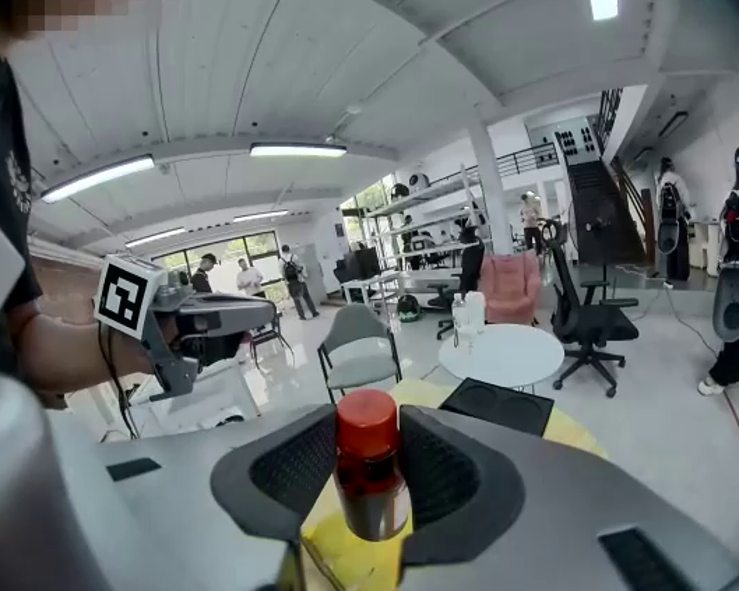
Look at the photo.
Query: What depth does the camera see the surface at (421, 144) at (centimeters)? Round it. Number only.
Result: 302
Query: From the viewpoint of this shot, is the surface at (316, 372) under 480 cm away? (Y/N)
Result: Y
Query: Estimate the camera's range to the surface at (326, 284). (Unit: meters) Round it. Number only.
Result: 5.85
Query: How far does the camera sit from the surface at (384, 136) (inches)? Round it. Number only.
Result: 111
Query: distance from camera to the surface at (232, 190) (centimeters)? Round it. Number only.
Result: 327
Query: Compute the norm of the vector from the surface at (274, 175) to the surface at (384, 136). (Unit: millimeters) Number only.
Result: 1975
